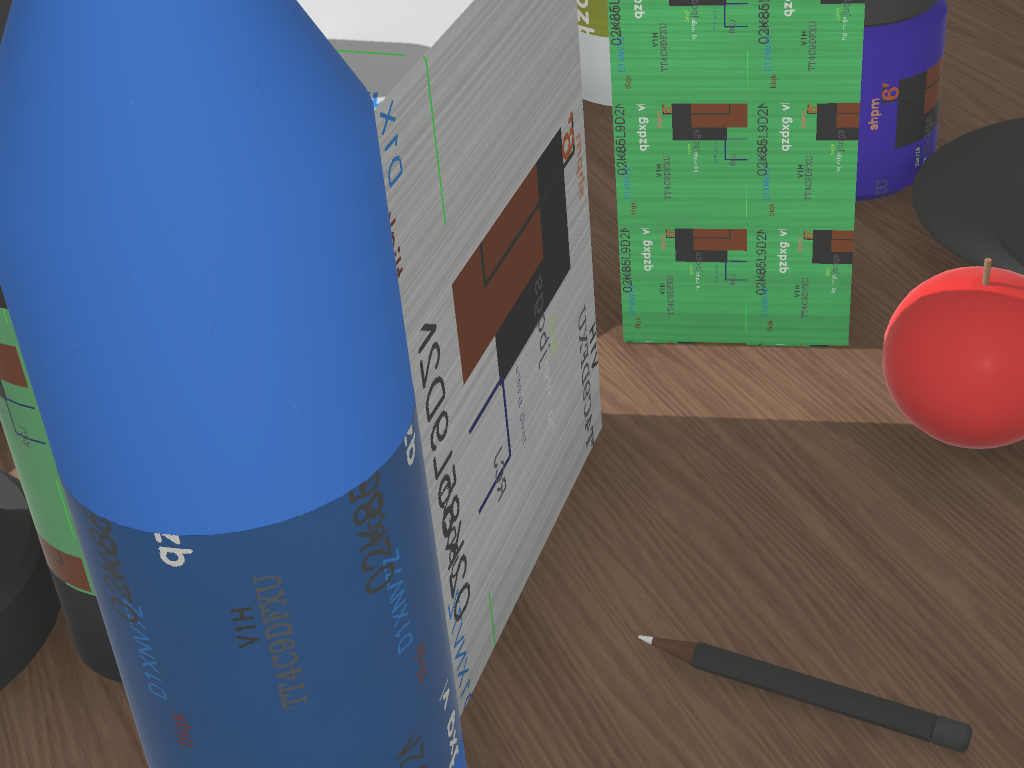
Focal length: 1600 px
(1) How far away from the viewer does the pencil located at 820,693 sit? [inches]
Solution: around 19.7 inches
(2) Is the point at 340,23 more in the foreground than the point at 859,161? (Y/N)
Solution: Y
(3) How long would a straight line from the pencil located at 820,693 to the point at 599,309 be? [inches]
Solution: around 9.9 inches
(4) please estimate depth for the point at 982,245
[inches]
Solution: around 27.9 inches
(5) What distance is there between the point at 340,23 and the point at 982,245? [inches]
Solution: around 14.6 inches
